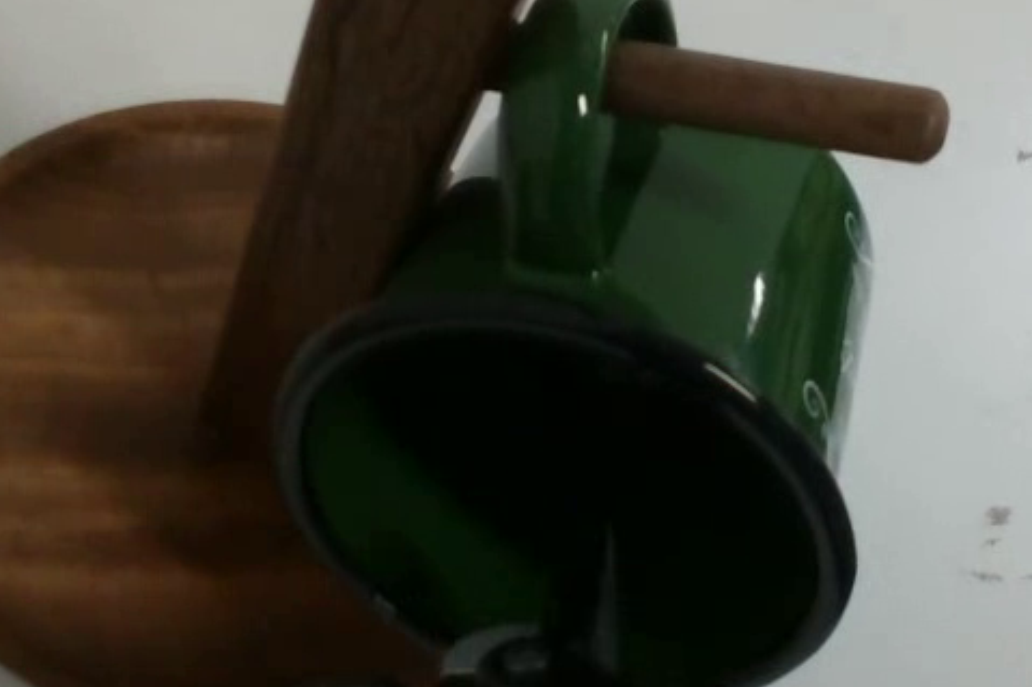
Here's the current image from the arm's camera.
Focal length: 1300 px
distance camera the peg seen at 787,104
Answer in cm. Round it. 17 centimeters, roughly.
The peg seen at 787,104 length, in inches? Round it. It's about 2 inches long.
